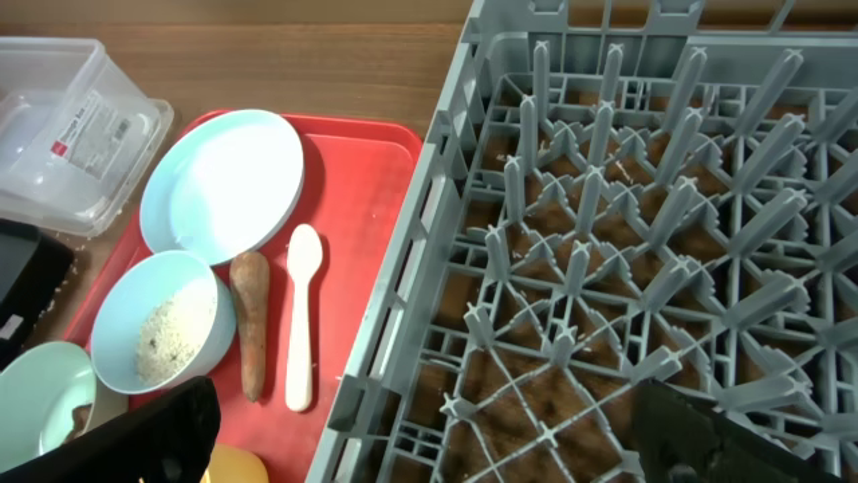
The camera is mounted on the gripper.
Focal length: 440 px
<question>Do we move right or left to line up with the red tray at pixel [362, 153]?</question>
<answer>left</answer>
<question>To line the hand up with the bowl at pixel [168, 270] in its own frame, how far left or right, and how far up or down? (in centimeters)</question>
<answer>23.1 to the left / 11.4 down</answer>
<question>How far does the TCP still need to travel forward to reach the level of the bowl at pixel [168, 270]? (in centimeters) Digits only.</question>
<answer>26.7</answer>
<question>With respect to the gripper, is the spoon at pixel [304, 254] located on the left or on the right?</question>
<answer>left</answer>
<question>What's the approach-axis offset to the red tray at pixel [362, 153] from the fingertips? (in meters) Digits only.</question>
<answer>0.357</answer>
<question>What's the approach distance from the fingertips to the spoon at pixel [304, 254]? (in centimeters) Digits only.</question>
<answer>27.7</answer>
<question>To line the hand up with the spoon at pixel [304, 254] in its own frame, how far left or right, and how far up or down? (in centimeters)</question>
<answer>10.9 to the left / 10.2 down</answer>
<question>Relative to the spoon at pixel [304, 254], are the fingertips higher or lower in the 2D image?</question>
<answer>lower</answer>
